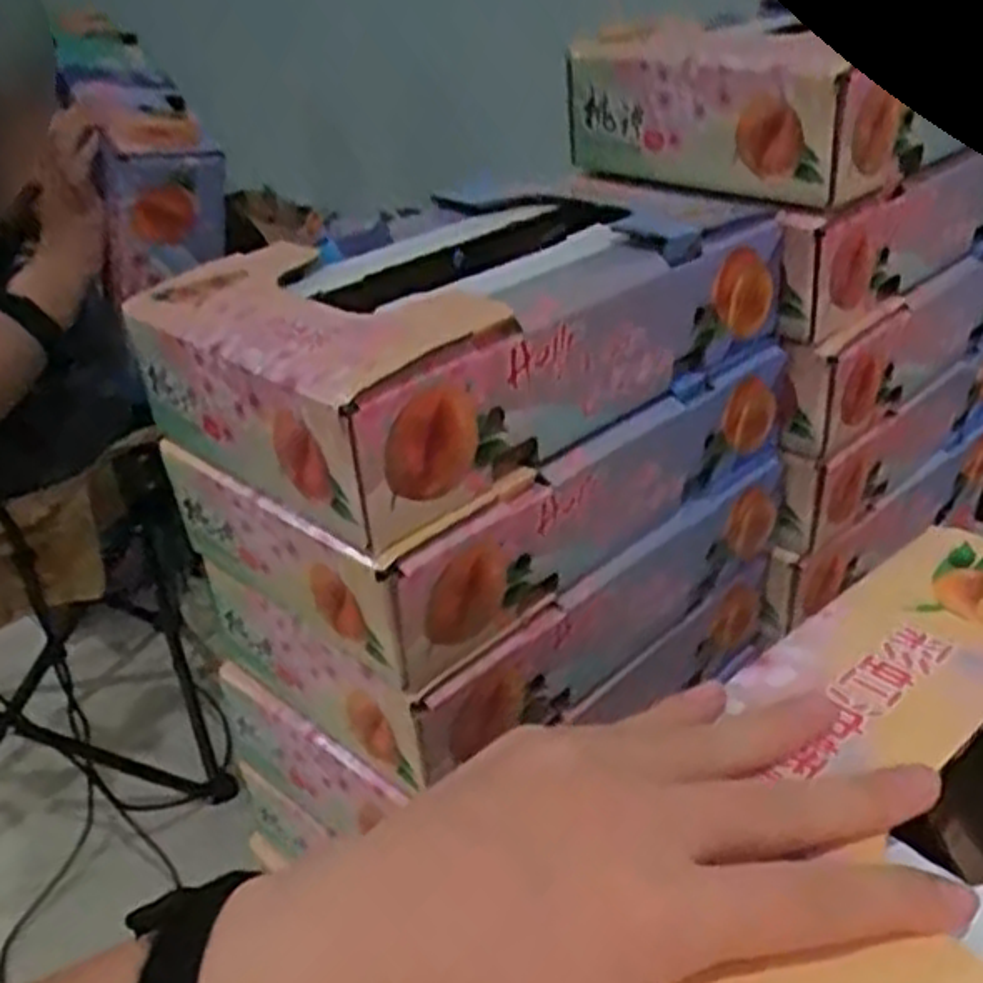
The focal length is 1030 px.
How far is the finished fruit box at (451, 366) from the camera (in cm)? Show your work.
Edges: (137, 366), (774, 324)
Physical size ≈ 45.2 cm
Apparent size = sqrt((774 - 137)^2 + (366 - 324)^2) = 638 px
Depth = focal length * physical size / apparent size = 1030 * 45.2 / 638 = 73.0 cm
